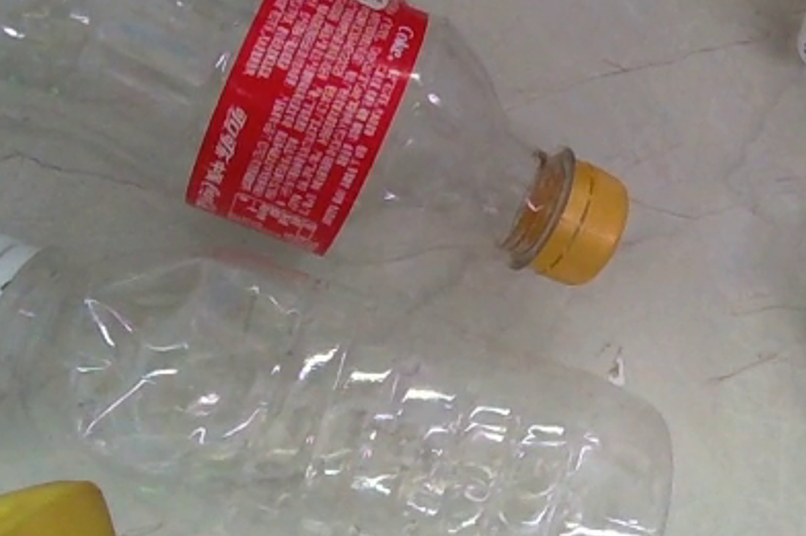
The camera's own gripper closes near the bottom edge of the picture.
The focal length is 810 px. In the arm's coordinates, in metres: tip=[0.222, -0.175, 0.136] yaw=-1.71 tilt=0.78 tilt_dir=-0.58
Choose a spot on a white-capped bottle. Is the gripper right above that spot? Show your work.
White-capped bottle: pixel (317, 434)
Going straight down, the gripper lands at: (373, 482)
Error right in the image ≈ -0.010 m
Error up in the image ≈ 0.009 m
Image right, in the arm's axes = (cos(yaw), sin(yaw)) = (cos(-1.71), sin(-1.71)) = (-0.139, -0.990)
Image up, in the arm's axes = (-sin(yaw), cos(yaw)) = (0.990, -0.139)
Move = error right * image right + error up * image up = -0.010 * (-0.139, -0.990) + 0.009 * (0.990, -0.139) = (0.010, 0.009) m
New position = tip + move = (0.222, -0.175) + (0.010, 0.009) = (0.232, -0.166) m
Distance to move = sqrt(0.010^2 + 0.009^2) = 0.013 m
Lined up (within 0.02 m)? 0.013 < 0.02, so yes
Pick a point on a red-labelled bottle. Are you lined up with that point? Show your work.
Red-labelled bottle: pixel (295, 103)
Going straight down, the gripper lands at: (373, 482)
Error right in the image ≈ -0.020 m
Error up in the image ≈ 0.070 m
Image right, in the arm's axes = (cos(yaw), sin(yaw)) = (cos(-1.71), sin(-1.71)) = (-0.139, -0.990)
Image up, in the arm's axes = (-sin(yaw), cos(yaw)) = (0.990, -0.139)
Move = error right * image right + error up * image up = -0.020 * (-0.139, -0.990) + 0.070 * (0.990, -0.139) = (0.072, 0.010) m
New position = tip + move = (0.222, -0.175) + (0.072, 0.010) = (0.294, -0.165) m
Distance to move = sqrt(0.072^2 + 0.010^2) = 0.073 m
Lined up (within 0.02 m)? 0.073 >= 0.02, so no
